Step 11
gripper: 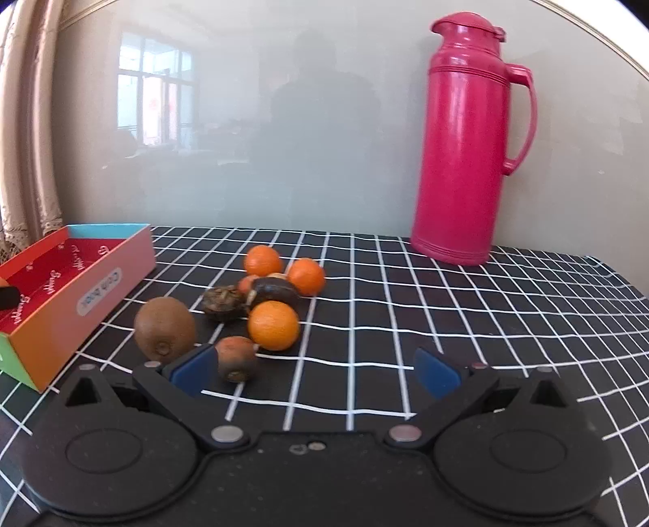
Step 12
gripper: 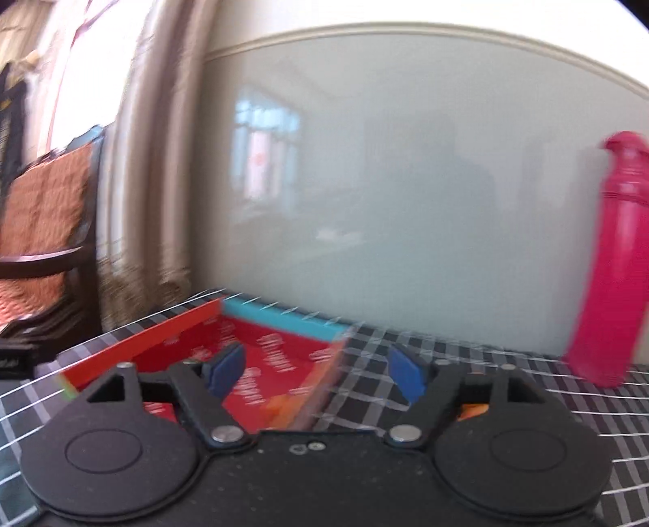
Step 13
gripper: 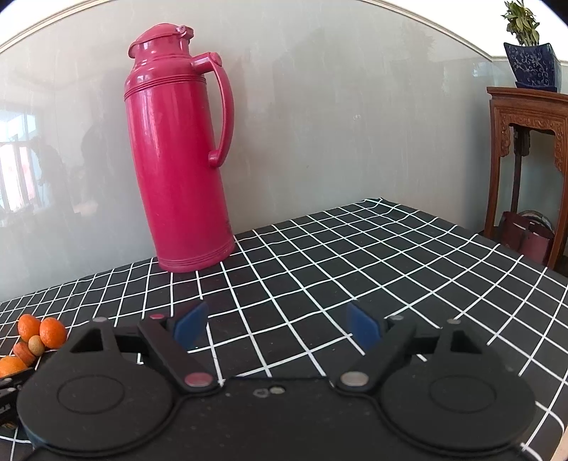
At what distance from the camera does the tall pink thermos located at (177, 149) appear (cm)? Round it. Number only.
33
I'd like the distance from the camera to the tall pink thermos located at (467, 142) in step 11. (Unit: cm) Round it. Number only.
34
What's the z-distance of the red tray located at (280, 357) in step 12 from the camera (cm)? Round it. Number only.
36
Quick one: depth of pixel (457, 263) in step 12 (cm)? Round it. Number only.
46
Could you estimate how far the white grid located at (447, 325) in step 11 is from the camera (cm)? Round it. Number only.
28
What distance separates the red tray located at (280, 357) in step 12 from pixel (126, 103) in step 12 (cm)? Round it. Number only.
60
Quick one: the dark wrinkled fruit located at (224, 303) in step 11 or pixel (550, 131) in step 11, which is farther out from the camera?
pixel (550, 131) in step 11
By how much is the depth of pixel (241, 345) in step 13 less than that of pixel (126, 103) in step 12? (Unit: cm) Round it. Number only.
24
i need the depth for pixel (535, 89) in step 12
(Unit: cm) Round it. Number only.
34
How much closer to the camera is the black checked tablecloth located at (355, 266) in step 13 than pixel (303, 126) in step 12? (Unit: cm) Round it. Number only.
18
